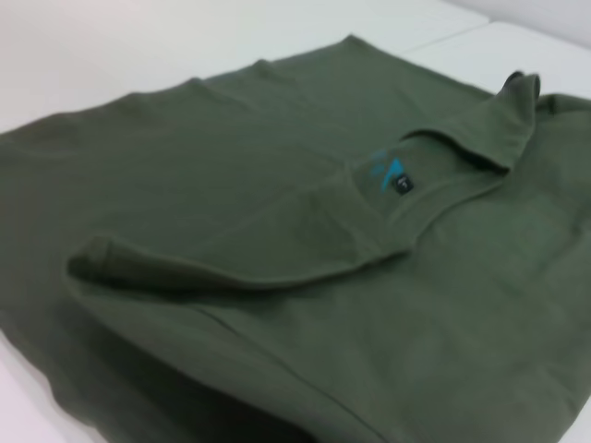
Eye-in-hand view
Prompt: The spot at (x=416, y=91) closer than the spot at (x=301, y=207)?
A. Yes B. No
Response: B

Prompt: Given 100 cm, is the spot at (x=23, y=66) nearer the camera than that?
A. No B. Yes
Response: B

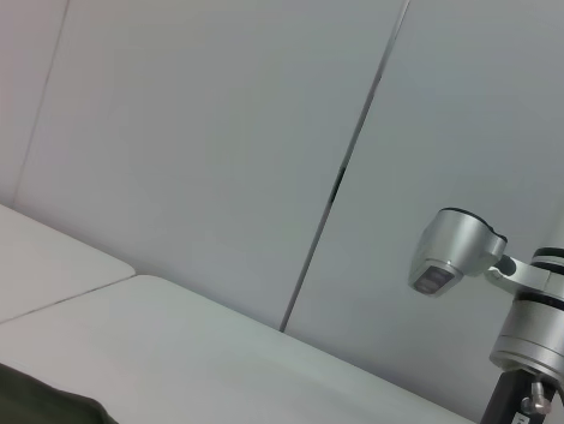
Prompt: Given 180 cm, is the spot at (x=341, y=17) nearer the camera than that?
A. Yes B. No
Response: A

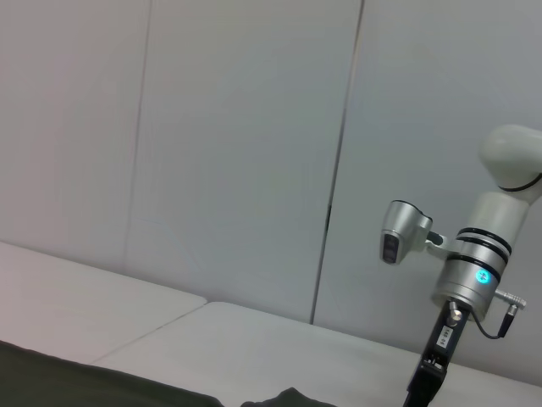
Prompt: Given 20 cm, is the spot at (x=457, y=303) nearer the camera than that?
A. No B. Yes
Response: A

